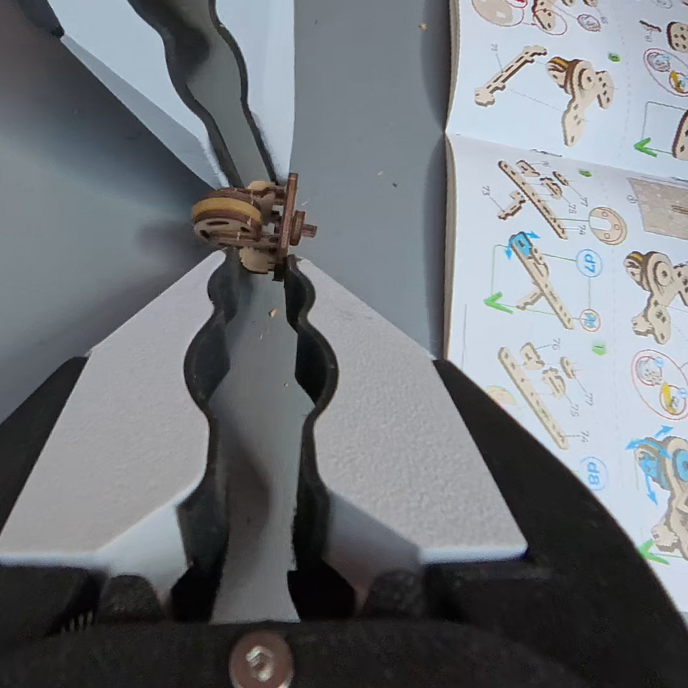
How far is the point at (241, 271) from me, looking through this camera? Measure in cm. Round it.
17 cm.
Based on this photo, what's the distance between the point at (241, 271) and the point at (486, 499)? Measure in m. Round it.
0.11 m.
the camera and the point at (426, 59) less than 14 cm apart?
No.
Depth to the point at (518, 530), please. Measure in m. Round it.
0.07 m.
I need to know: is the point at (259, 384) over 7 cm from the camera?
Yes.
